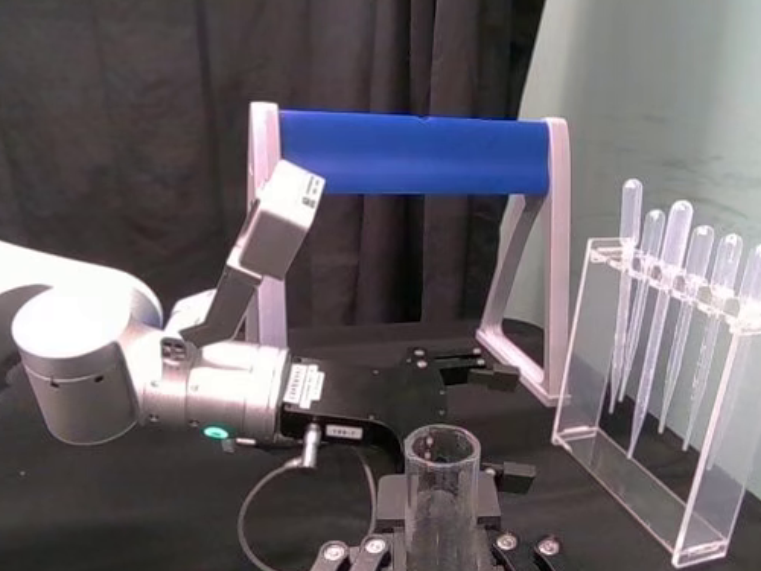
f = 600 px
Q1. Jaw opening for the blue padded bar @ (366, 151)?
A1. about 6.8 centimetres

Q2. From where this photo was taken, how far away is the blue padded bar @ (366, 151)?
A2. about 51.6 centimetres

